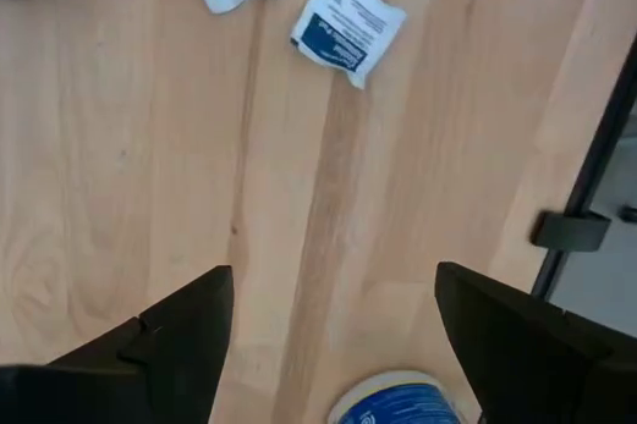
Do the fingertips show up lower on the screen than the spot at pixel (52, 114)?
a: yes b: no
a
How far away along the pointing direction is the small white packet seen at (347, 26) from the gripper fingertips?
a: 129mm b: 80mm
a
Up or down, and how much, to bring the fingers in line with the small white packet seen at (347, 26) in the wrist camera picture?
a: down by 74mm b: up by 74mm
b
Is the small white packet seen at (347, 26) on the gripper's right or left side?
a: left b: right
b
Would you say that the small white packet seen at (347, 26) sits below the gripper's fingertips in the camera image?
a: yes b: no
b
